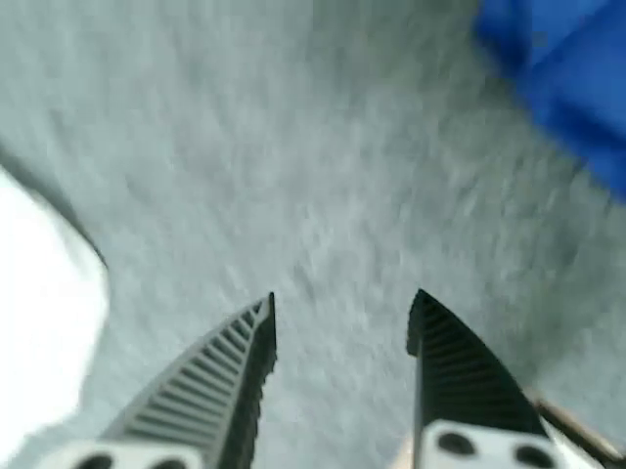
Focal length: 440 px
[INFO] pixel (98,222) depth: 0.223 meters
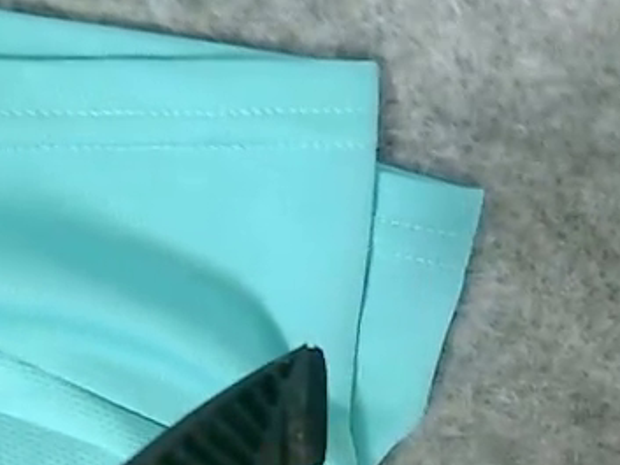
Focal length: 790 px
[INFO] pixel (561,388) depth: 0.182 meters
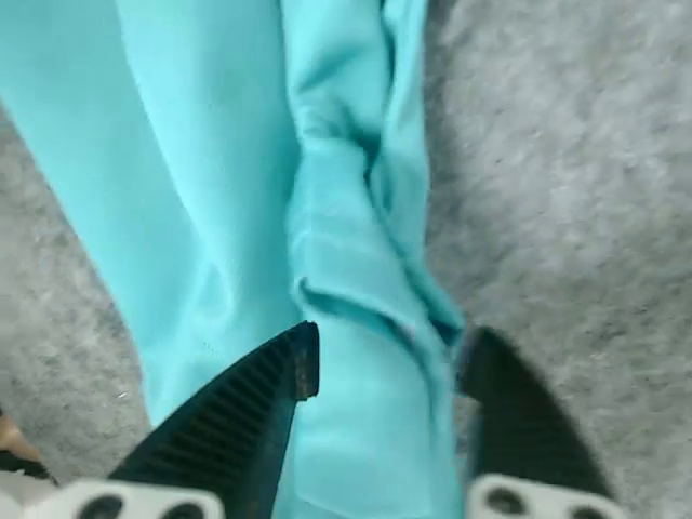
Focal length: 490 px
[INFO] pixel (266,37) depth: 0.121 meters
